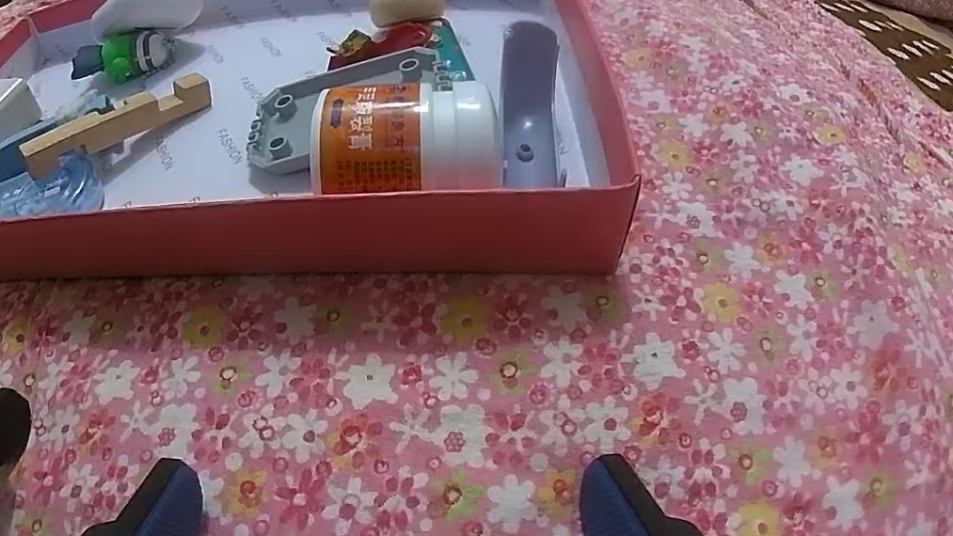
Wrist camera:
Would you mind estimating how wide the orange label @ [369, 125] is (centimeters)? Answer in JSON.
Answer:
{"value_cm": 2.3}
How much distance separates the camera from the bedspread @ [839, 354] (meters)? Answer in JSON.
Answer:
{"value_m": 0.120}
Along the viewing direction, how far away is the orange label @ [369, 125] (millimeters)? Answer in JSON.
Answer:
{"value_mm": 128}
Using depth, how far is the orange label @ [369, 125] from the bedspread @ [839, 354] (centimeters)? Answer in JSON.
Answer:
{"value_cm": 13.5}
